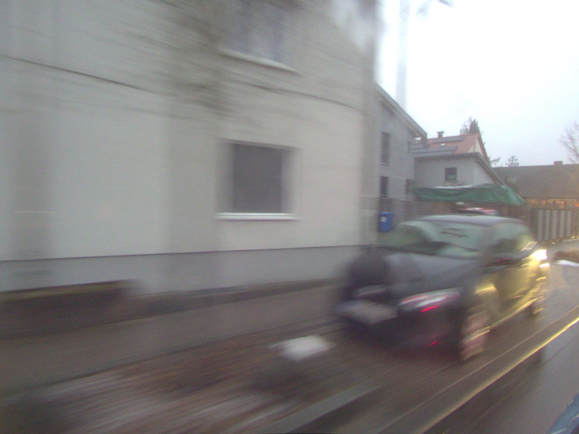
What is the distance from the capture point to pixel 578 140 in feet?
38.7

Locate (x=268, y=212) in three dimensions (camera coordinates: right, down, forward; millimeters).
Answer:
(-395, -85, 6878)

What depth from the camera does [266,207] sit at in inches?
271

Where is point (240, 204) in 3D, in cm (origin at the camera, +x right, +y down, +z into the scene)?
(-90, -23, 665)

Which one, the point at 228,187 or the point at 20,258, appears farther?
the point at 228,187

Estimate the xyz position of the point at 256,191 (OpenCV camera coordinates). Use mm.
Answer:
(-608, -459, 6776)

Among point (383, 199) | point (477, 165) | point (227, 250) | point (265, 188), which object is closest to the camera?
point (227, 250)

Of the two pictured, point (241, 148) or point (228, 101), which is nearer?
point (228, 101)

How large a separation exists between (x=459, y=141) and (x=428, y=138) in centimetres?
451

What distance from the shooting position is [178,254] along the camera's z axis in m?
6.01

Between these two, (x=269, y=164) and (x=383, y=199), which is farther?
(x=383, y=199)

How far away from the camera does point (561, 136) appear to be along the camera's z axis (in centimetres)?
1245

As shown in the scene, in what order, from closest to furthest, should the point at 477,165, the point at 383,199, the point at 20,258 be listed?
the point at 20,258, the point at 383,199, the point at 477,165

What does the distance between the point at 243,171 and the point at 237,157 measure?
263mm

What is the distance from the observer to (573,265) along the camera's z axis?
32.7 ft

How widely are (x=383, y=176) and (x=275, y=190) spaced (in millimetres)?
19143

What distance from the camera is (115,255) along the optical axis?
5.55 metres

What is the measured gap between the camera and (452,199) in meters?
17.7

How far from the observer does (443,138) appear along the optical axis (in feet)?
137

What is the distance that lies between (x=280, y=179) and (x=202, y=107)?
4582 mm

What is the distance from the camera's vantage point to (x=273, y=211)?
271 inches

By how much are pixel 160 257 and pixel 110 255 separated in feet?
2.31

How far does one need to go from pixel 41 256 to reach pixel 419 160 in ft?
92.4
